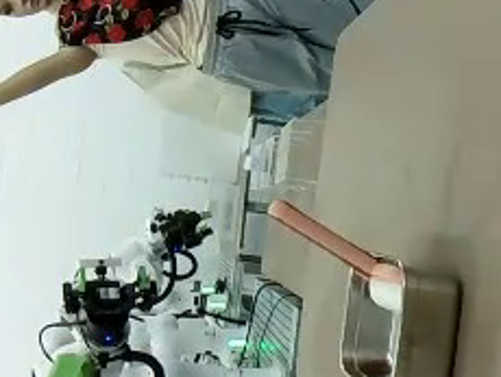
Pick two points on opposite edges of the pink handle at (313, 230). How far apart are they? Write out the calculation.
Actual span: about 11.1 cm
Edges: (273, 205), (376, 270)
Span in pixels = sqrt((376 - 273)^2 + (270 - 205)^2) = 122 px
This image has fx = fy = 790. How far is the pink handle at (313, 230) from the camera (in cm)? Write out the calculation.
Distance = focal length * actual span / span in pixels = 790 * 11.1 / 122 = 71.9 cm
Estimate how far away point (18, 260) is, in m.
4.049
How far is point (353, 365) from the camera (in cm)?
78.5
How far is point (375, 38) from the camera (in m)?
1.097
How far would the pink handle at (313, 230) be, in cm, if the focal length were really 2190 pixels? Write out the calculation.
Distance = focal length * actual span / span in pixels = 2190 * 11.1 / 122 = 199.3 cm
